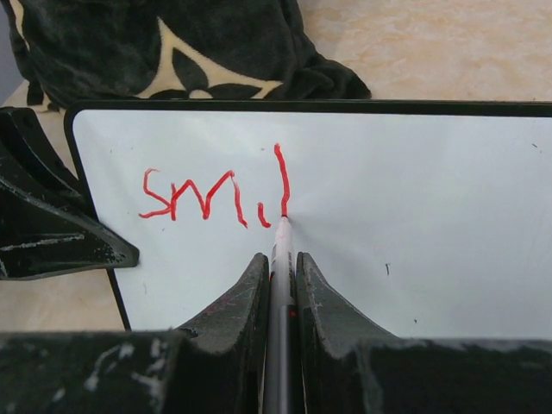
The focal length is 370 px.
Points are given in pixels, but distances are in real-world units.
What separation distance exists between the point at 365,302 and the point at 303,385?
129mm

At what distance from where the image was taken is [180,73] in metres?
0.391

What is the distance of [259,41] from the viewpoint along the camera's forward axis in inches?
15.60

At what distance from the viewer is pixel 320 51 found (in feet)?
1.578

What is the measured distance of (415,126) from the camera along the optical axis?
0.158 m

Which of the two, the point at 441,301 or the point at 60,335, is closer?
the point at 60,335

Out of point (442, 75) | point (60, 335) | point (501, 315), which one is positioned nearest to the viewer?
point (60, 335)

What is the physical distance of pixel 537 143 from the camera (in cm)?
14.5

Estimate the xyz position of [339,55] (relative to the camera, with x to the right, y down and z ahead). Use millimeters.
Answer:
(81, -191, 468)

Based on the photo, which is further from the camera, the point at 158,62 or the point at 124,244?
the point at 158,62

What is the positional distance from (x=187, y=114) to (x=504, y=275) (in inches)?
6.96

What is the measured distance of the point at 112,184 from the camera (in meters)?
0.228

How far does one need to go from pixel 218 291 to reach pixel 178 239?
0.042m

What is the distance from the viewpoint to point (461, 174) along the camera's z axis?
16.1cm

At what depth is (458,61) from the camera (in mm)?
415

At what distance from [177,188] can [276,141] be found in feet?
0.223

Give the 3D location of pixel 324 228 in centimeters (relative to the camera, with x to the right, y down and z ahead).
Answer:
(2.6, 1.2, 19.5)

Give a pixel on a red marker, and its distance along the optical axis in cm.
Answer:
[279,285], 12.2 cm
